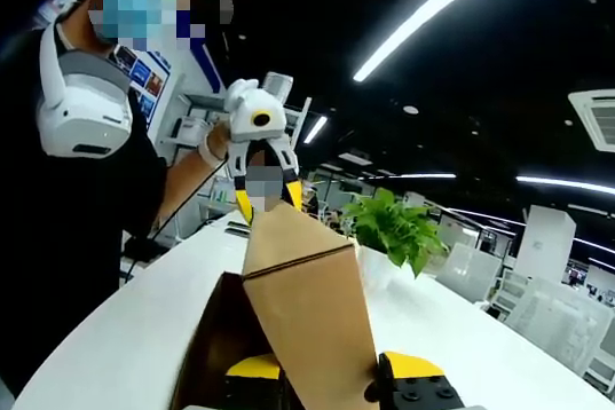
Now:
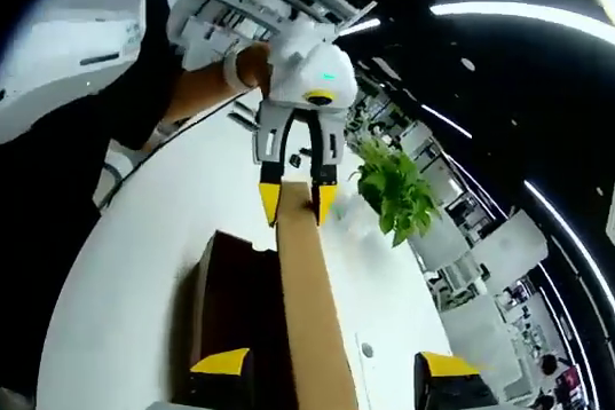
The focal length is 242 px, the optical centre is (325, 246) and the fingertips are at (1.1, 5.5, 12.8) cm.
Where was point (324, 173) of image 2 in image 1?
[286, 175]
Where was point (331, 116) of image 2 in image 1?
[277, 140]
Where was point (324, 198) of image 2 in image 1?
[294, 193]
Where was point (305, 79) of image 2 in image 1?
[247, 107]
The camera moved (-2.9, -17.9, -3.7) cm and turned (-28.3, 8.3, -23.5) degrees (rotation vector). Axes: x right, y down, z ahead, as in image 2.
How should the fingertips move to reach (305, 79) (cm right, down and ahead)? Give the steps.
Match in image 1: (247, 107)
Lens distortion: too large to triangulate
Depth: about 15.7 cm
Right of the camera: about -1.6 cm
Down from the camera: about -13.1 cm
Offset = (right, down, depth) - fingertips = (-1.6, -13.1, 15.7) - (1.1, 5.5, 12.8) = (-2.7, -18.6, 2.9) cm
Between the fingers? no
